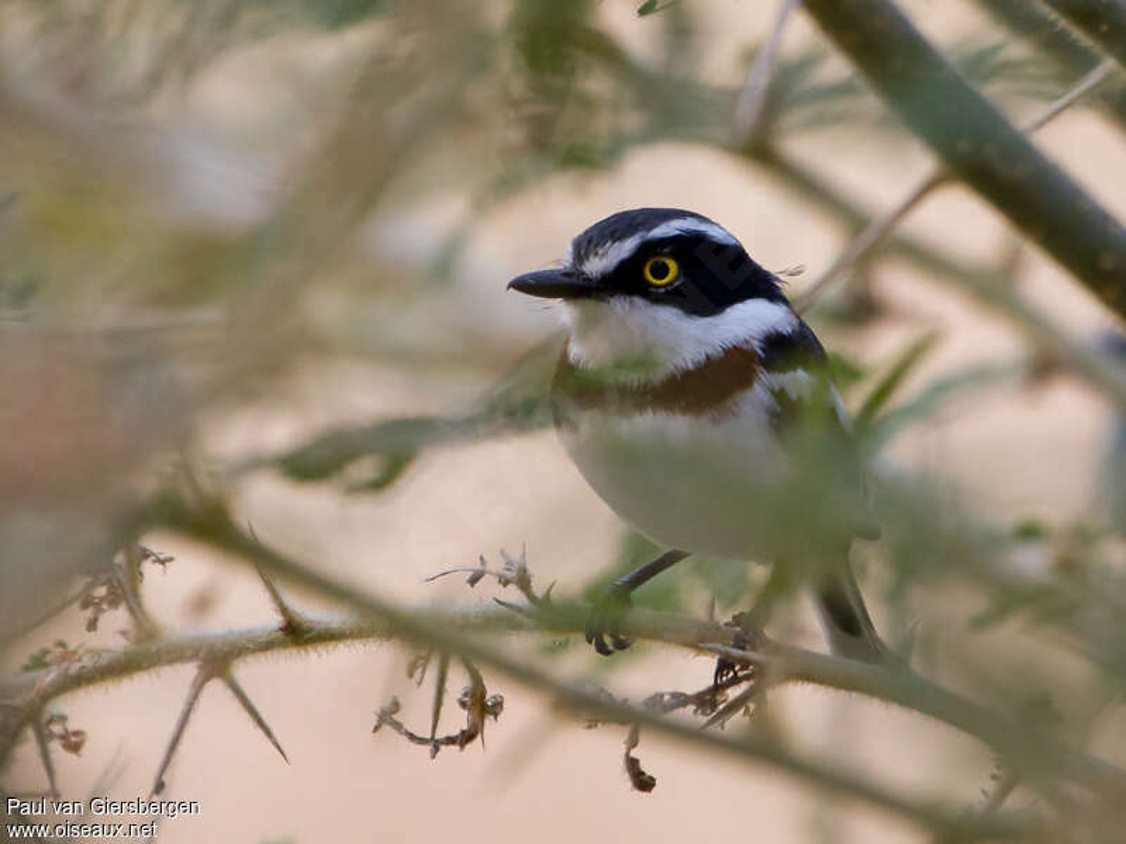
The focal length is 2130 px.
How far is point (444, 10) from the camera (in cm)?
17.5
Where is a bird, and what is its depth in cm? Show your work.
Position in the image: (707, 415)
Endpoints: (601, 221), (846, 656)
Span in pixels = √((846 - 601)² + (656 - 221)²) = 499 px
True span ≈ 6.8 cm
Distance = focal length × true span / span in pixels = 2130 × 6.8 / 499 = 29.0 cm
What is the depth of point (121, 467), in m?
0.16
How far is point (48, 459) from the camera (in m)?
0.16
